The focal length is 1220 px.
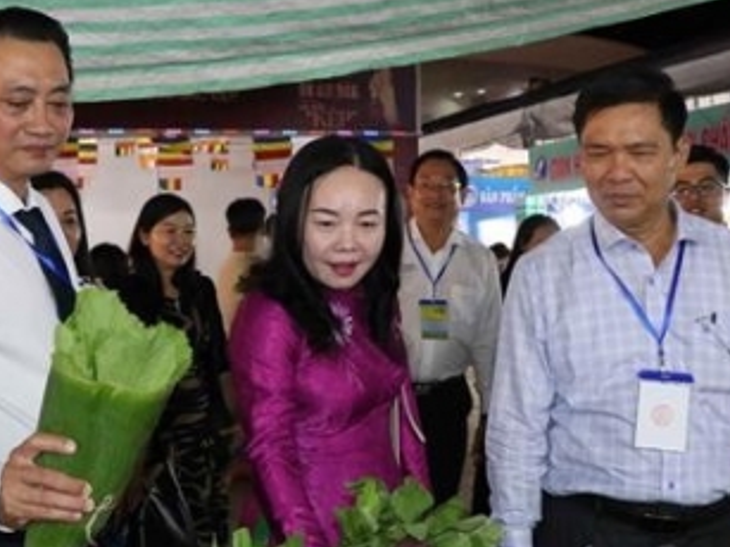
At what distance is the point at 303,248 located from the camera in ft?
8.49

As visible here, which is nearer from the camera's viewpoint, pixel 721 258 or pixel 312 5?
pixel 721 258

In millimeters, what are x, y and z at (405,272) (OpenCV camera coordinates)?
(158, -4, 4868)

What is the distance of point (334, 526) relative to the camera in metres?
2.57

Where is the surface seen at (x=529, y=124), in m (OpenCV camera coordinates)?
(1.44, -1.31, 11.06)

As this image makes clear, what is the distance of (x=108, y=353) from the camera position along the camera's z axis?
1667 millimetres

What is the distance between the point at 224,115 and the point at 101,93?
2.28 m

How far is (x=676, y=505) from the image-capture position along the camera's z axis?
2.67 meters

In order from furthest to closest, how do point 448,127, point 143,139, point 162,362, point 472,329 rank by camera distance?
point 448,127 → point 143,139 → point 472,329 → point 162,362

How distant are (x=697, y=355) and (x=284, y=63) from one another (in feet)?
5.63

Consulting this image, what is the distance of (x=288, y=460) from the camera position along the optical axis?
8.34 feet

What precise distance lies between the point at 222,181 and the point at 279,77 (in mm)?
2511

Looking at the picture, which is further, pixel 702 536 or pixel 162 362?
pixel 702 536

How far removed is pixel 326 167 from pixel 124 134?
12.7 feet

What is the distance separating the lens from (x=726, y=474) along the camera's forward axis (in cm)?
271

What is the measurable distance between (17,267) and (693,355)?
145 centimetres

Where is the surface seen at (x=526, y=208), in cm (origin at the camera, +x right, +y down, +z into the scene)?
(188, -76, 1451)

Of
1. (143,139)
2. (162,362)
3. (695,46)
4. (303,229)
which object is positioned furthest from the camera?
(695,46)

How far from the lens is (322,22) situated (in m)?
3.60

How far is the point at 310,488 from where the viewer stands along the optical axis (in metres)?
2.56

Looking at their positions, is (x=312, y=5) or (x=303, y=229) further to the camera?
(x=312, y=5)

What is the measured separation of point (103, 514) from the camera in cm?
177

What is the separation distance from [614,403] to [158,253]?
283 centimetres
